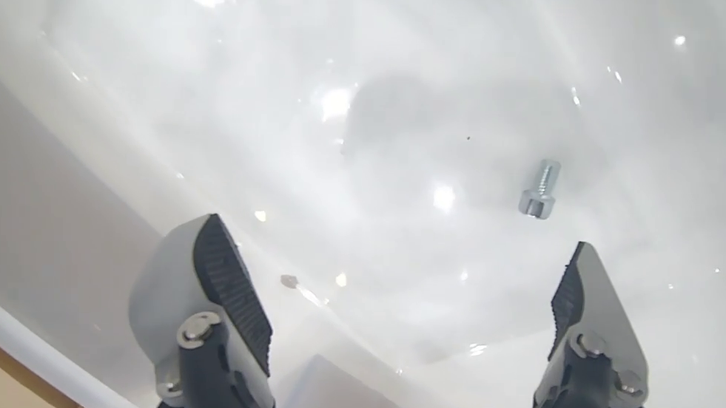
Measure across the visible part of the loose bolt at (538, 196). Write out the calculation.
Real size ≈ 2.4 cm
Endpoints: (532, 216), (549, 160)
Size in the image = √((549 - 532)² + (216 - 160)²) = 59 px
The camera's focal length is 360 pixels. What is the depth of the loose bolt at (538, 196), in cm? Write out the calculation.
Depth = focal length × real size / size in the image = 360 × 2.4 / 59 = 14.6 cm
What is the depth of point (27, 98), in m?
0.16
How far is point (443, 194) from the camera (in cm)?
15.5
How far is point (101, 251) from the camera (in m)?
0.16
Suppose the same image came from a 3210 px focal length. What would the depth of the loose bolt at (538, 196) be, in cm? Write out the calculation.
Depth = focal length × real size / size in the image = 3210 × 2.4 / 59 = 130.6 cm
